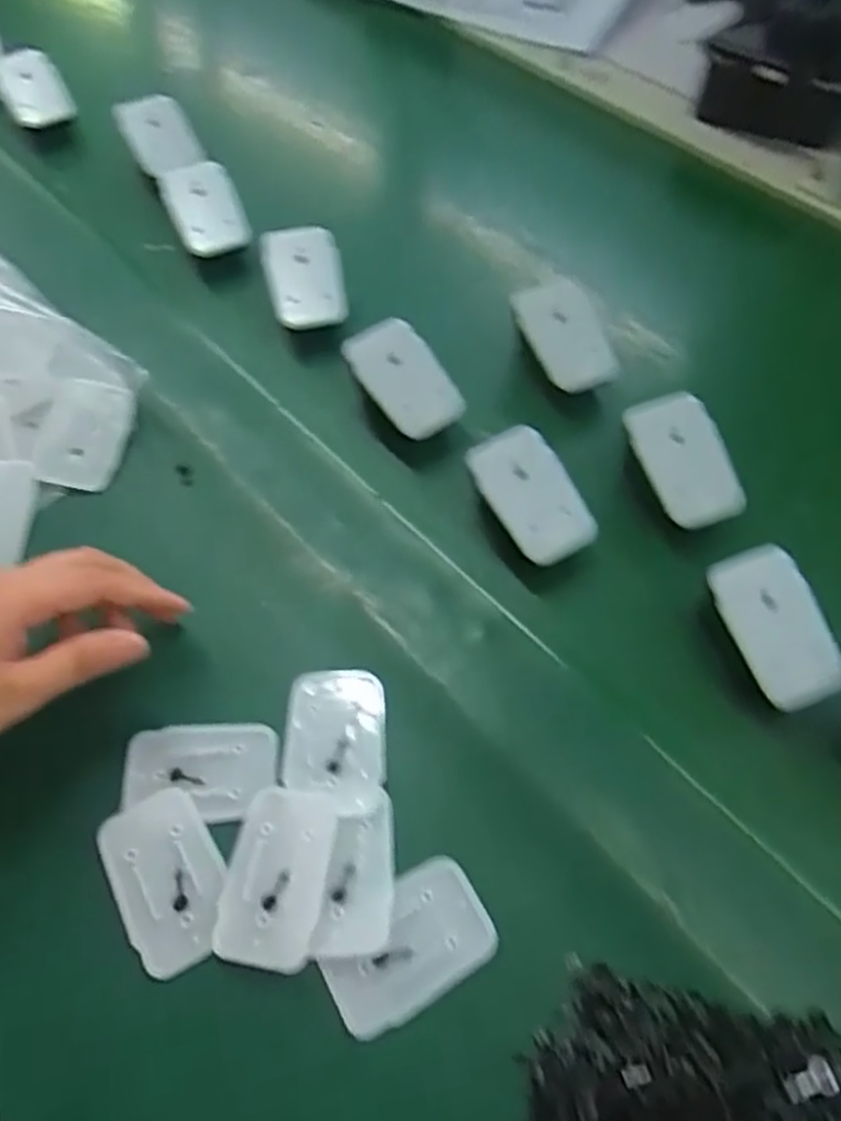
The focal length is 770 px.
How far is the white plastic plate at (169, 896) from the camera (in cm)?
33.0
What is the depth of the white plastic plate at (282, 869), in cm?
33.0
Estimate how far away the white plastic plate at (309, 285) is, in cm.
50.3
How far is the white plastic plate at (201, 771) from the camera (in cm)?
35.7
